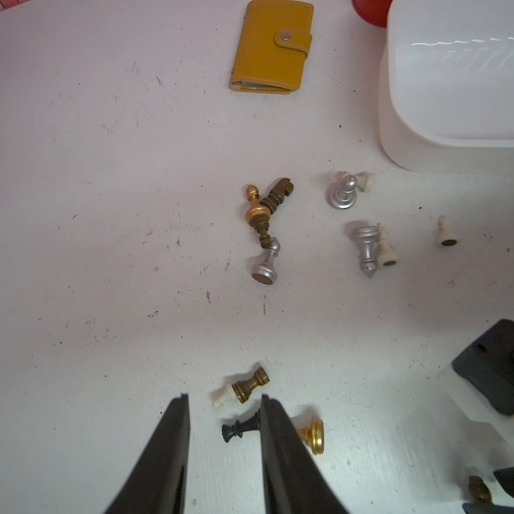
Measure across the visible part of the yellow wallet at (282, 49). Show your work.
True size ≈ 7.9 cm
Edges: (239, 39), (307, 55)
Size in the image = sqrt((307 - 239)^2 + (55 - 39)^2) = 70 px
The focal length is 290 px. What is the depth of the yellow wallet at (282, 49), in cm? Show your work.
Depth = focal length * true size / size in the image = 290 * 7.9 / 70 = 32.7 cm
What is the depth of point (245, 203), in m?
0.301
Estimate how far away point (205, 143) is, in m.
0.326
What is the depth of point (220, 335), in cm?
27.6
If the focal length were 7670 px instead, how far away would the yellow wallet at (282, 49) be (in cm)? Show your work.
Depth = focal length * true size / size in the image = 7670 * 7.9 / 70 = 865.6 cm
